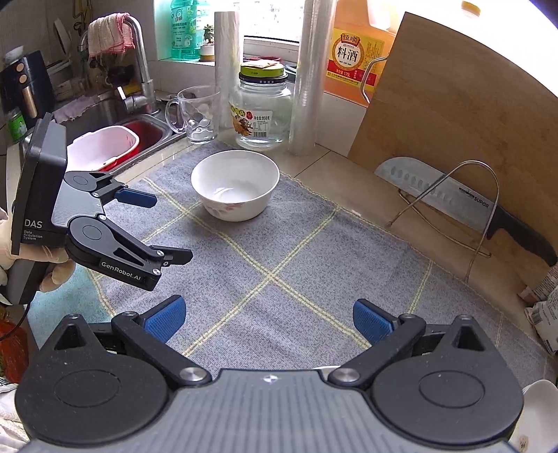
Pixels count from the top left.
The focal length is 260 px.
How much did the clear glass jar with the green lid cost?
The photo doesn't show what the jar cost, so I can't tell.

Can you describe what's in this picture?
It shows a kitchen counter with a white bowl on a grey cloth, a lidded glass jar and a glass mug near a sink, a brown board and a wire rack to the right, and black gripper parts in the foreground.

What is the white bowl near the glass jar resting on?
It is resting on a grey cloth with pale stripes.

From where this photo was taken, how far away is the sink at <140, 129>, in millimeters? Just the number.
512

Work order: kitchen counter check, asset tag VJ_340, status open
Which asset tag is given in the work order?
VJ_340

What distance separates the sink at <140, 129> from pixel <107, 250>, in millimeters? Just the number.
474

